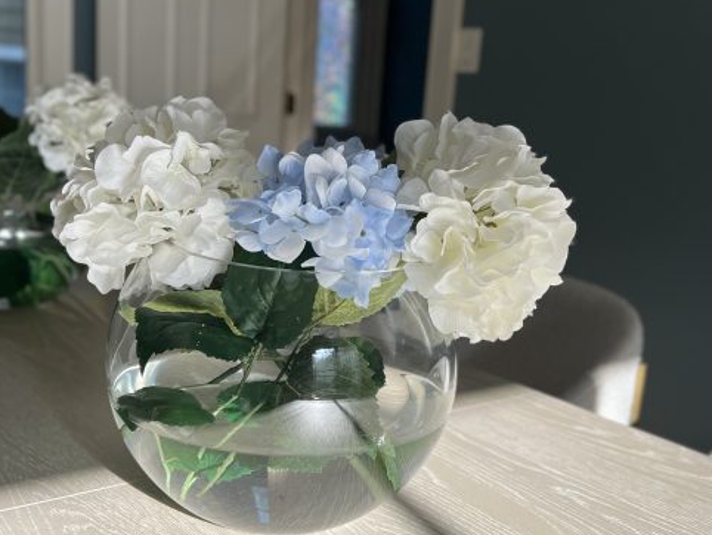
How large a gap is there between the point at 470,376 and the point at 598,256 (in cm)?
153

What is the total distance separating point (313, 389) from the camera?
1.71 feet

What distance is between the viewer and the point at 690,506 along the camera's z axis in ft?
2.27

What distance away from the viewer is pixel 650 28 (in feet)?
7.53

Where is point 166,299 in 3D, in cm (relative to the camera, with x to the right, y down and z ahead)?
(-11, 2, 54)

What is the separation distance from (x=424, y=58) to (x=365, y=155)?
17.2 ft

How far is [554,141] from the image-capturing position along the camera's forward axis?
2.55 m

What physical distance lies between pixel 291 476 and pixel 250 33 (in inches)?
125

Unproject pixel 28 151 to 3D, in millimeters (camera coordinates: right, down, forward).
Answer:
(-373, -132, 1011)

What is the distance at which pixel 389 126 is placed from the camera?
585cm

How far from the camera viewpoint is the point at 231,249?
1.68 ft

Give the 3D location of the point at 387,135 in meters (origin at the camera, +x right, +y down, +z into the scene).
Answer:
(0.20, -0.86, 5.87)

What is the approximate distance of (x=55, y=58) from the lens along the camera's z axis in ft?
10.2

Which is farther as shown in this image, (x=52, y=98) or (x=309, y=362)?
(x=52, y=98)

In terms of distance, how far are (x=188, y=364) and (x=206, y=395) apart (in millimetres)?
23

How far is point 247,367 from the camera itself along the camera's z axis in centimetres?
53

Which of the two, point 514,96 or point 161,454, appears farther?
point 514,96

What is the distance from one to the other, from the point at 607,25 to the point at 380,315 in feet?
6.79

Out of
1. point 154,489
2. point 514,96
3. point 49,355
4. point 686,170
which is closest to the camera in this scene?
point 154,489

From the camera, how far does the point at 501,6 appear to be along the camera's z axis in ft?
8.81

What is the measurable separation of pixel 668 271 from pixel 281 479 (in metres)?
1.90

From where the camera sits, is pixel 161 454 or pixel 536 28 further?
pixel 536 28

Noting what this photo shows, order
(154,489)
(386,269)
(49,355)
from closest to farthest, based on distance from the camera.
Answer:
(386,269), (154,489), (49,355)
